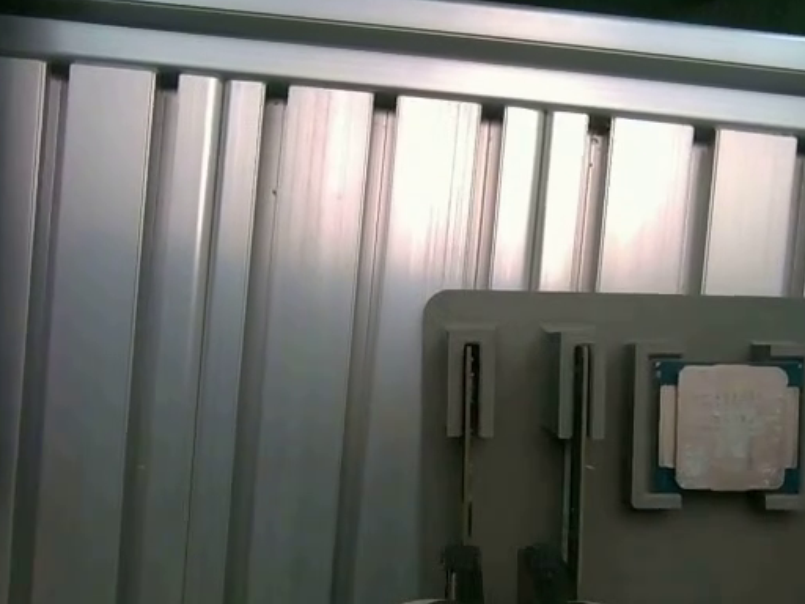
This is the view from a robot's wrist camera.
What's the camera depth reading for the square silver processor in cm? 21.0 cm
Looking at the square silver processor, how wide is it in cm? 4.8 cm
